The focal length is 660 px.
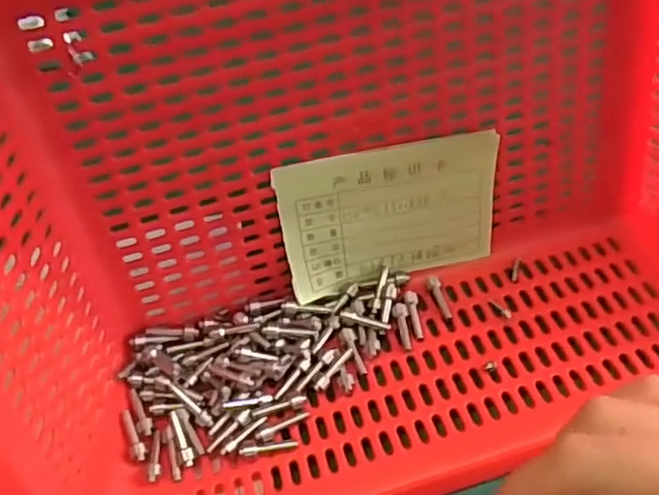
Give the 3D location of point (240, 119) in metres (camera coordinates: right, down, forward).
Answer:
(-0.035, -0.050, 0.257)

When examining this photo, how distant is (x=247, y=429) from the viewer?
27.0 centimetres

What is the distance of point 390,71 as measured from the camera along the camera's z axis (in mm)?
261

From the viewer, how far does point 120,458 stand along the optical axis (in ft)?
0.865

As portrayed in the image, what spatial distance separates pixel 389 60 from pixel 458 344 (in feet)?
0.405

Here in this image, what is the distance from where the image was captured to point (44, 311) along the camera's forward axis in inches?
9.16

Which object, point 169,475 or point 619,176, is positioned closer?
point 169,475

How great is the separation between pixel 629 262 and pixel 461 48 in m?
0.128

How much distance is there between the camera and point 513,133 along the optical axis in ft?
0.943

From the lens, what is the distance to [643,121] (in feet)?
0.945

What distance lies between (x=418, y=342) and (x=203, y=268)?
100 millimetres

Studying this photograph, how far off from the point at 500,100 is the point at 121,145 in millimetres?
154

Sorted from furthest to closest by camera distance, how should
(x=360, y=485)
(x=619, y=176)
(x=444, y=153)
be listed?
(x=619, y=176) → (x=444, y=153) → (x=360, y=485)

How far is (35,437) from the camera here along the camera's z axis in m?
0.215

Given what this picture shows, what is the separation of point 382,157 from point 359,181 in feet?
0.045

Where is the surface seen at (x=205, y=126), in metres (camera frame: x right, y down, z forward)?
(-0.048, -0.047, 0.255)

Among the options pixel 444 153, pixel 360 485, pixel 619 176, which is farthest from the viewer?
pixel 619 176

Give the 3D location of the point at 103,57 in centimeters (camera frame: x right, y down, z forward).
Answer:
(-7.8, -6.6, 23.0)

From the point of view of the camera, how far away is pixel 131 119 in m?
0.246

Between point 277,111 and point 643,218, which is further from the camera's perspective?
point 643,218

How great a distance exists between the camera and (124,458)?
265 mm

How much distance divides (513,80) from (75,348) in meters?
0.204

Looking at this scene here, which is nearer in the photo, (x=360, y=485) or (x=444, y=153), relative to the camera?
(x=360, y=485)
